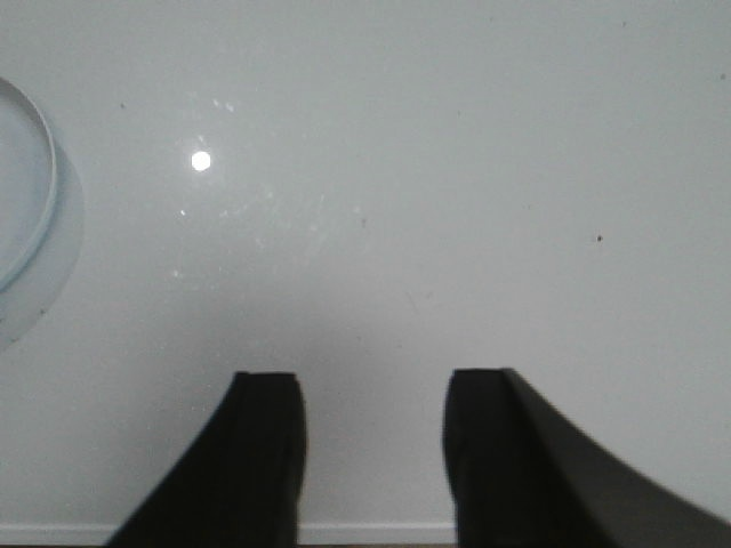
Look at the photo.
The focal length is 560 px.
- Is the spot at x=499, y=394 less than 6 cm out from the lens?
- No
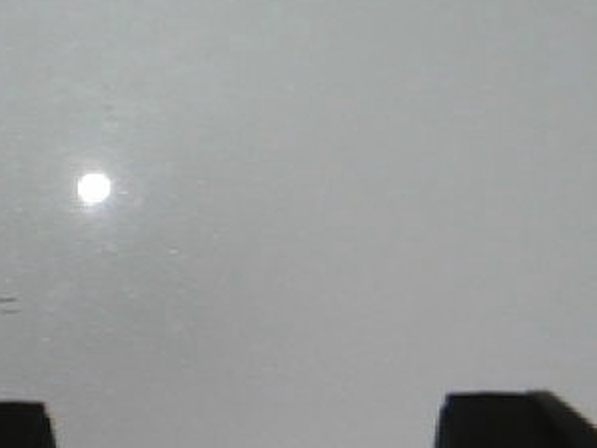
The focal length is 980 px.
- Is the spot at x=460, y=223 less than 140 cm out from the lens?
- Yes
